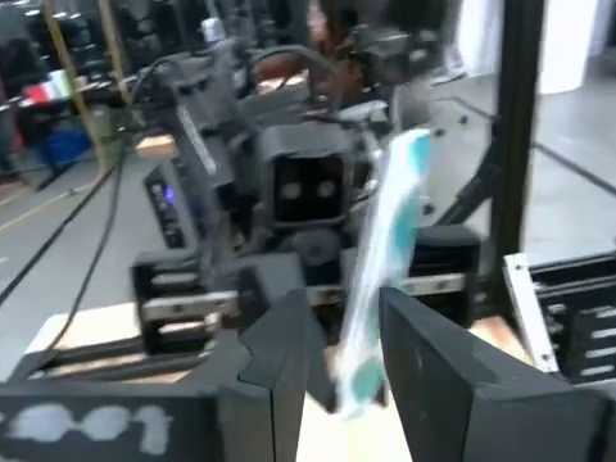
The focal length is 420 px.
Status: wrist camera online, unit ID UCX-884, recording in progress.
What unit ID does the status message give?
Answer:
The unit ID is UCX-884.
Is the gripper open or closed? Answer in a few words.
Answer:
Partly open
If I drew a straight line from the spot at [381, 244] to the spot at [10, 326], how long would it be?
Answer:
~257cm
Quick one: depth of the spot at [381, 244]?
Answer:
~11cm
Tell which is farther away: the spot at [51, 308] or the spot at [46, 217].
Answer:
The spot at [46, 217]
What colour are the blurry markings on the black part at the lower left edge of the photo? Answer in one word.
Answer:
White
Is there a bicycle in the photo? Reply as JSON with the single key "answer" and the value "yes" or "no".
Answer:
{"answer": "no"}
